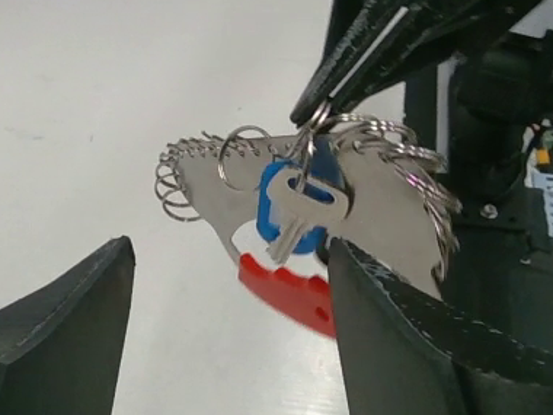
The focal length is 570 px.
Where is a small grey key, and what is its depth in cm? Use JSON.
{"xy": [300, 213], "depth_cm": 17.3}
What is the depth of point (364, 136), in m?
0.164
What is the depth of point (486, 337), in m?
0.084
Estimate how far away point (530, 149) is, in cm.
55.2
